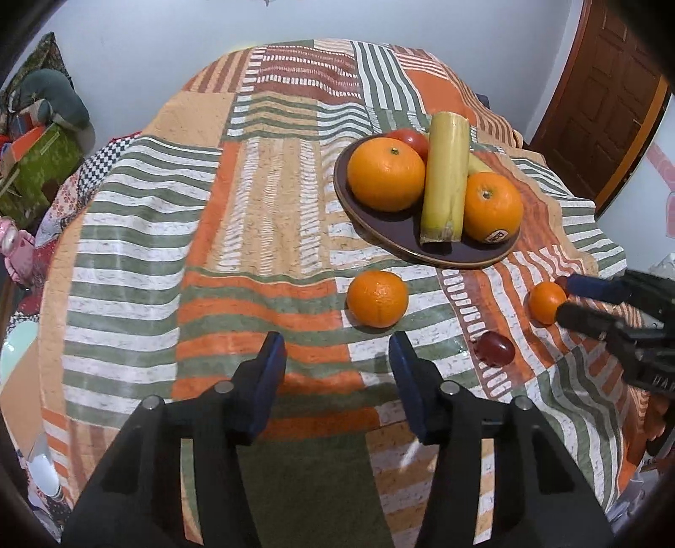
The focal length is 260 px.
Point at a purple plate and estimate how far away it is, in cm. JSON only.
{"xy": [379, 229], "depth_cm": 19.2}
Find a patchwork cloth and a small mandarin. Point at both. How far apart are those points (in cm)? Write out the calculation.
Patchwork cloth: pixel (169, 219), depth ≈ 18.8 cm
Small mandarin: pixel (377, 299), depth ≈ 14.2 cm
Difference in the image plane ≈ 18.0 cm
Depth difference = 18.8 - 14.2 = 4.6 cm
Total distance = √(difference in the image plane² + depth difference²) = √(18.0² + 4.6²) = 18.6 cm
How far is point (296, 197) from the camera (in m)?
0.228
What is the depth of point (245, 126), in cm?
27.2
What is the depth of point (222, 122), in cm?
26.7
